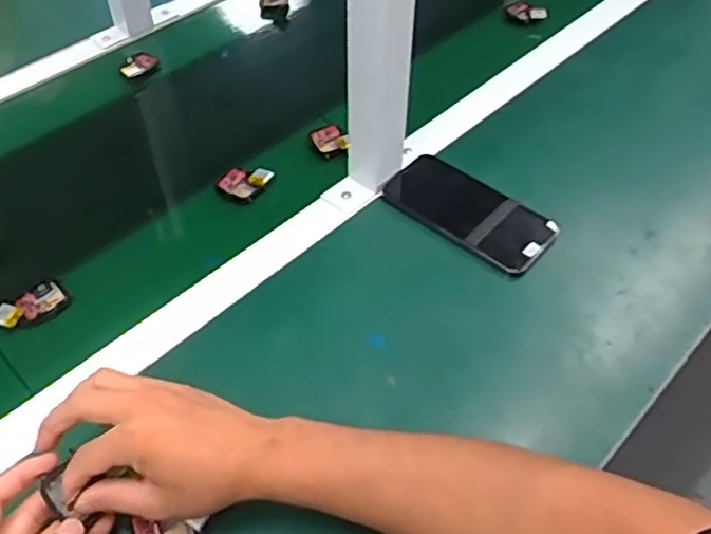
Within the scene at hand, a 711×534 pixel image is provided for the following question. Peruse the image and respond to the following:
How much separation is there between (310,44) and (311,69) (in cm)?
3.3

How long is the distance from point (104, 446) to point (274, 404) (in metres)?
0.165

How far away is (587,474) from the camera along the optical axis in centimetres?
42.1

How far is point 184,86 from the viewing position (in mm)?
916

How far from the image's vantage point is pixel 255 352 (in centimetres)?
55.7

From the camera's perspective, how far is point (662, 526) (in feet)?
1.273

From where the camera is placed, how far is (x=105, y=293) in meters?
0.591

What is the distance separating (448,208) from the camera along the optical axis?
65.6 centimetres

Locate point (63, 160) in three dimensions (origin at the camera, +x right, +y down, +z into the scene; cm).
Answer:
(-51.6, -18.8, 114.3)

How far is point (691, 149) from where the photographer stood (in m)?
0.712

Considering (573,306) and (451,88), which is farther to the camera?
(451,88)

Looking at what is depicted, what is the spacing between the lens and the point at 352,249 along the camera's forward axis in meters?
0.609

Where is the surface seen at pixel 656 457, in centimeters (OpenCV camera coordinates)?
(61.1, 38.6, 141.6)

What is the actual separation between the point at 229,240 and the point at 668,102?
0.521 meters

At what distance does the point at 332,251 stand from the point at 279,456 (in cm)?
24.1

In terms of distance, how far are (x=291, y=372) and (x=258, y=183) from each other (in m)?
0.204

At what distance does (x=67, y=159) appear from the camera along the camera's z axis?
114.4 centimetres

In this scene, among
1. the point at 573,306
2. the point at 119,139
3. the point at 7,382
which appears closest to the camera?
the point at 7,382

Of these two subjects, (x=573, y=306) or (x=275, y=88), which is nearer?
(x=573, y=306)

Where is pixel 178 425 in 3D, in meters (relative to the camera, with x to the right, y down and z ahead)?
(-0.107, 0.095, 0.399)

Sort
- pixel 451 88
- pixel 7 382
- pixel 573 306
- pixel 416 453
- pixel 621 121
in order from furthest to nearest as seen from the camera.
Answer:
pixel 451 88
pixel 621 121
pixel 573 306
pixel 7 382
pixel 416 453

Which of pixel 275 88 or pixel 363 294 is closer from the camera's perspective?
pixel 363 294

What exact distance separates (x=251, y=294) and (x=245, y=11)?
1.631 ft
